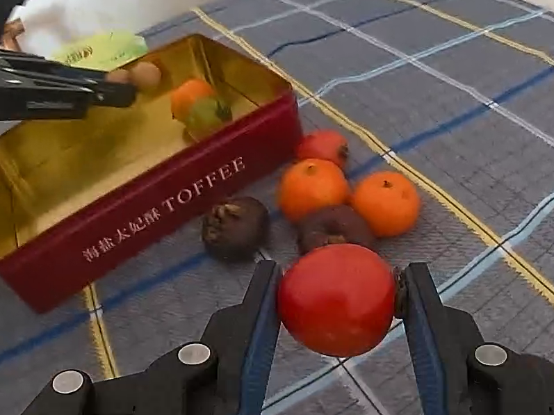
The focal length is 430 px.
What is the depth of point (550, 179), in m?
0.262
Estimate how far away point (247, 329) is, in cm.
8.9
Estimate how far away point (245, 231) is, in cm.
23.2
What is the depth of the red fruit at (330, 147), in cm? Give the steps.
Real size ≈ 3.1 cm
Edges: (300, 142), (348, 150)
Size in the image = sqrt((348 - 300)^2 + (150 - 142)^2) = 49 px
Depth = focal length * real size / size in the image = 430 * 3.1 / 49 = 27.2 cm
